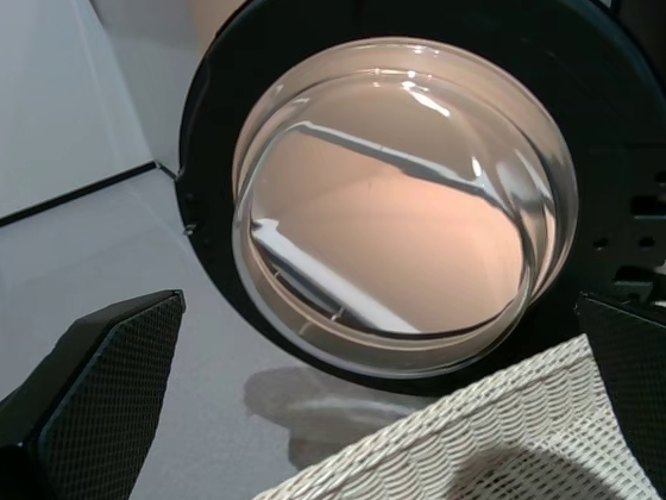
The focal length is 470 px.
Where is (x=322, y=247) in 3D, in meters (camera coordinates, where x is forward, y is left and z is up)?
(0.373, 0.008, 0.002)

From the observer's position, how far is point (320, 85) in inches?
13.34

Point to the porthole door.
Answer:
(403, 204)

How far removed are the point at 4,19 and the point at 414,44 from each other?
4.985 ft

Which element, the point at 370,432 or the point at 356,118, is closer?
the point at 356,118

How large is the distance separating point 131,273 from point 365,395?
0.744 m

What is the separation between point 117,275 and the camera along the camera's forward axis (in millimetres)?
1211

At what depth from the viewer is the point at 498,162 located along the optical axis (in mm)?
324

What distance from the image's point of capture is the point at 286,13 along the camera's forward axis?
334 millimetres

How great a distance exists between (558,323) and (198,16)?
0.828 meters

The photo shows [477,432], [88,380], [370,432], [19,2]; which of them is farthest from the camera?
[19,2]

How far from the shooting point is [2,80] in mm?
1392

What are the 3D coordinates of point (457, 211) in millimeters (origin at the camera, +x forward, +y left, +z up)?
(332, -88, 27)

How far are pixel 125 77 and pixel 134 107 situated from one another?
11.1 cm

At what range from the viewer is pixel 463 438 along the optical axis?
0.304 m

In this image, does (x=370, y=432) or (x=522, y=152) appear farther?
(x=370, y=432)

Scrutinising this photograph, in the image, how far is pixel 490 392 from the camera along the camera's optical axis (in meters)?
0.312

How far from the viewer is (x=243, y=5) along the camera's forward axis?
354 millimetres
